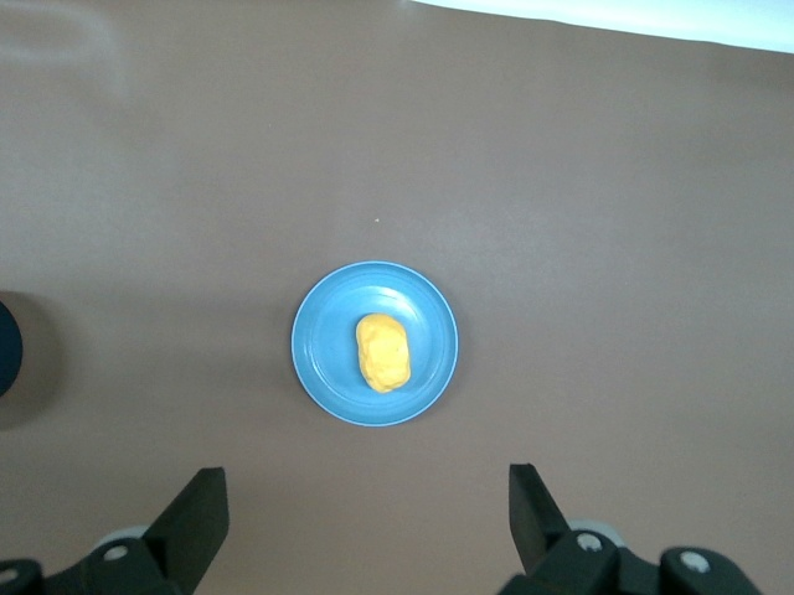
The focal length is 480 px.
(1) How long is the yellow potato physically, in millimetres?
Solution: 88
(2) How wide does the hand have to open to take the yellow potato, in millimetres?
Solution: 58
